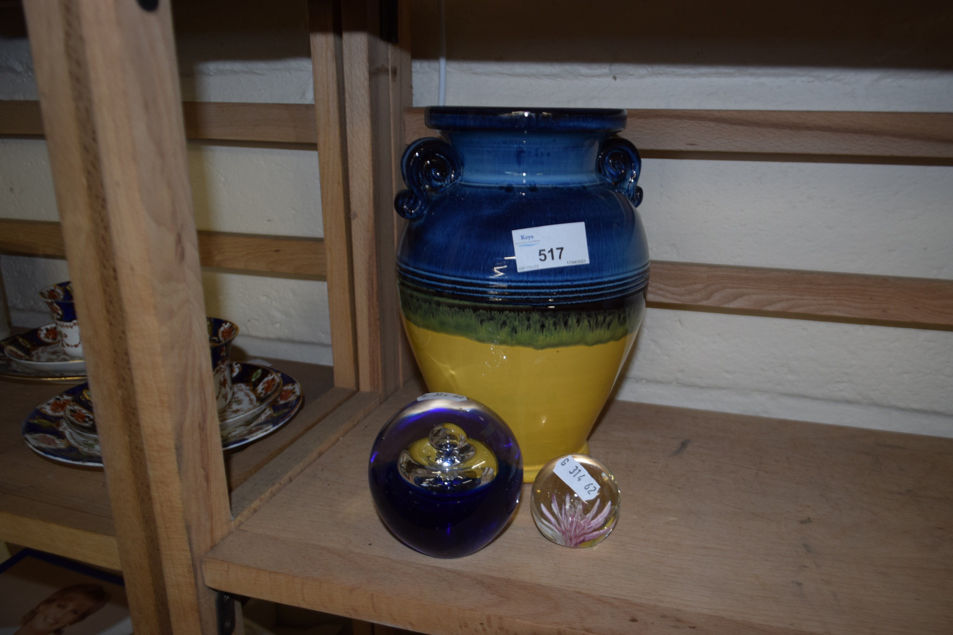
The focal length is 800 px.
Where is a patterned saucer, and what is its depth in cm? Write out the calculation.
Location: (87, 444)
Endpoints: (24, 437), (296, 410)
Apparent span = √((296 − 24)² + (437 − 410)²) = 273 px
Physical span ≈ 19.2 cm
Distance from the camera = focal length × physical span ÷ apparent span = 800 × 19.2 ÷ 273 = 56.3 cm
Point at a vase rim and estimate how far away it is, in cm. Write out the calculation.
Location: (525, 119)
Endpoints: (424, 117), (624, 119)
Apparent span = √((624 − 424)² + (119 − 117)²) = 200 px
Physical span ≈ 11.6 cm
Distance from the camera = focal length × physical span ÷ apparent span = 800 × 11.6 ÷ 200 = 46.4 cm
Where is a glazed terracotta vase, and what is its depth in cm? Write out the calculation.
Location: (523, 264)
Endpoints: (512, 110), (532, 479)
Apparent span = √((532 − 512)² + (479 − 110)²) = 370 px
Physical span ≈ 22.2 cm
Distance from the camera = focal length × physical span ÷ apparent span = 800 × 22.2 ÷ 370 = 48.0 cm
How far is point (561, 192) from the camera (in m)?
0.478
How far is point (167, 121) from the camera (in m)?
0.383
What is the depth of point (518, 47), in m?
0.625
